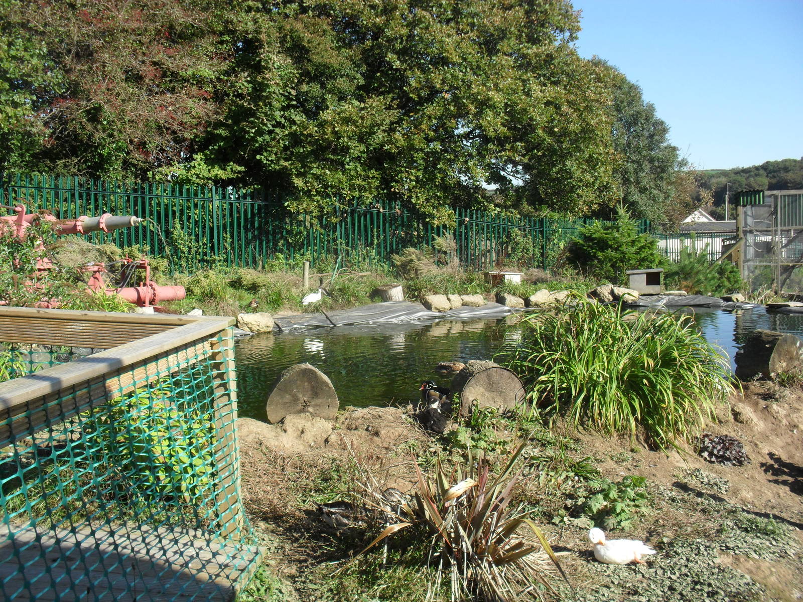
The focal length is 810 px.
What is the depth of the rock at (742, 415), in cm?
600.0
